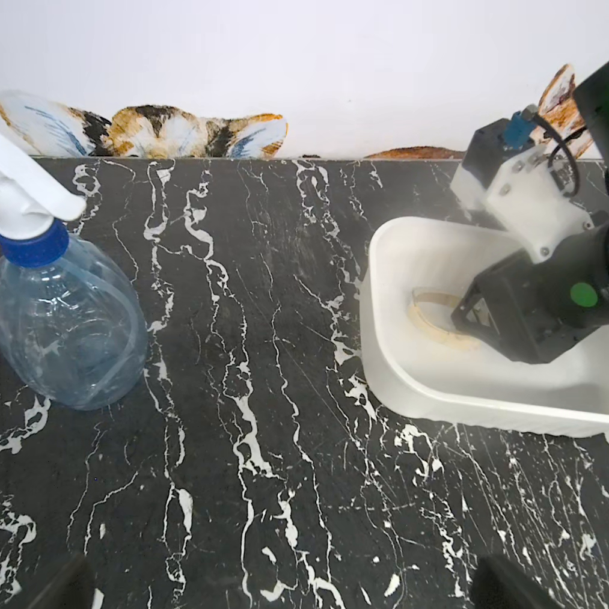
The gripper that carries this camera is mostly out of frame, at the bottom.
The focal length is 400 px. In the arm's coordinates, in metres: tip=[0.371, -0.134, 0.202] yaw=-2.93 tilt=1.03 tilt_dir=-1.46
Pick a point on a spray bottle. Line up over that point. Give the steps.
Spray bottle: pixel (57, 320)
Spot straight below the gripper: (237, 599)
Gap right in the image: about -0.110 m
Gap up in the image: about 0.121 m
Image right, in the arm's axes = (cos(yaw), sin(yaw)) = (cos(-2.93), sin(-2.93)) = (-0.978, -0.210)
Image up, in the arm's axes = (-sin(yaw), cos(yaw)) = (0.210, -0.978)
Move = gap right * image right + gap up * image up = -0.110 * (-0.978, -0.210) + 0.121 * (0.210, -0.978) = (0.133, -0.095) m
Goal = tip + move = (0.371, -0.134) + (0.133, -0.095) = (0.504, -0.229) m
Length of the move = sqrt(0.133^2 + (-0.095)^2) = 0.163 m
Already lined up (within 0.02 m)? 0.163 >= 0.02, so no
